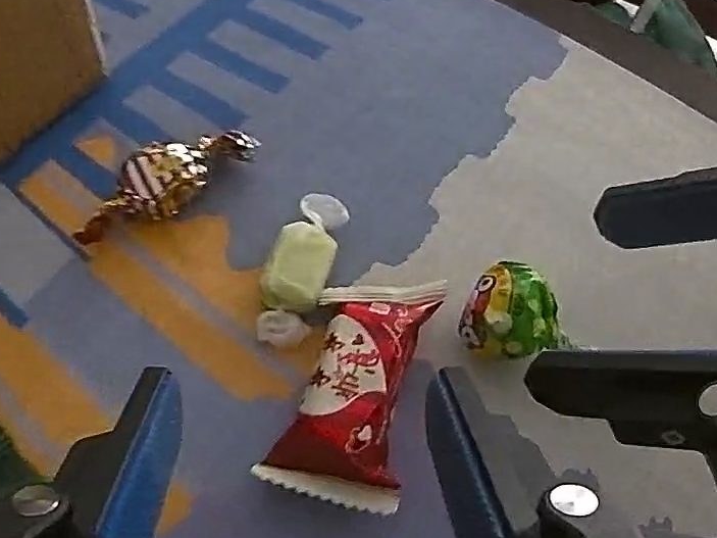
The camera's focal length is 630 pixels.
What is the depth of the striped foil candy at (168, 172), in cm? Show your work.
Physical size ≈ 5.7 cm
Edges: (78, 244), (221, 131)
Size in the image = √((221 − 78)² + (244 − 131)²) = 182 px
Depth = focal length × physical size / size in the image = 630 × 5.7 / 182 = 19.7 cm
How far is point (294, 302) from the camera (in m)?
0.171
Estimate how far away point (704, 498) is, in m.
0.137
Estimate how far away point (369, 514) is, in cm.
14.5
